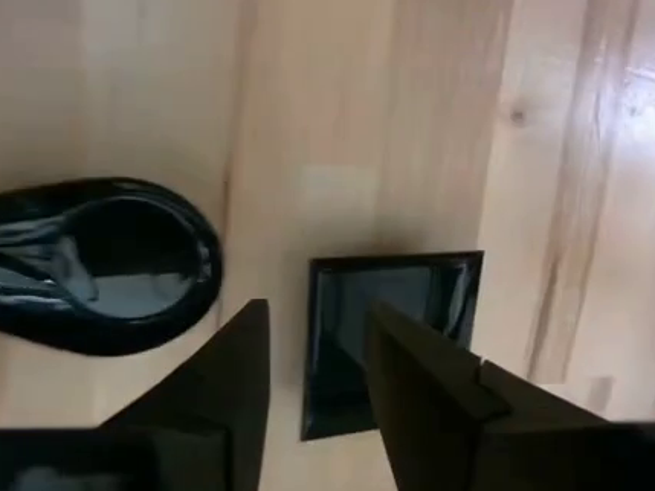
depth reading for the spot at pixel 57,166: 12.9 cm.
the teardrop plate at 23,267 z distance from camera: 11.6 cm.
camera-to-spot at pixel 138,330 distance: 13.6 cm.
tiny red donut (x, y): No tiny red donut in view.
